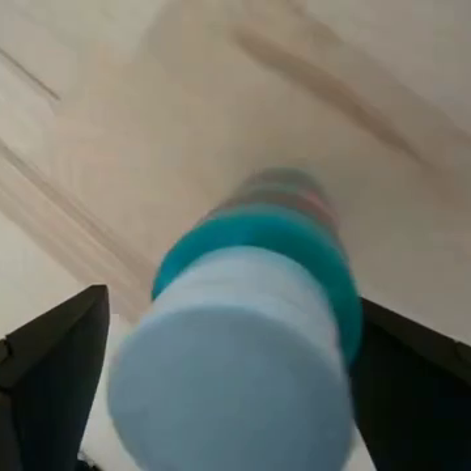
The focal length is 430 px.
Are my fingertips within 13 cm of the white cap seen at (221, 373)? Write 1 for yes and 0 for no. 1
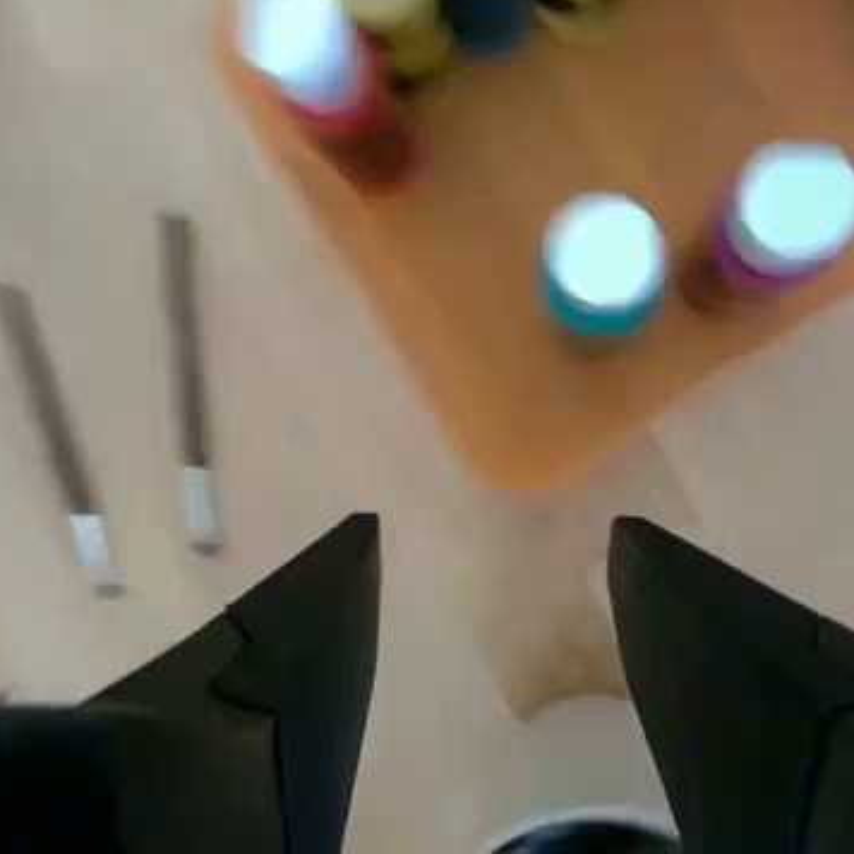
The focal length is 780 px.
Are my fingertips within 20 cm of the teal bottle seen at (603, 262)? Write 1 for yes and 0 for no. 1
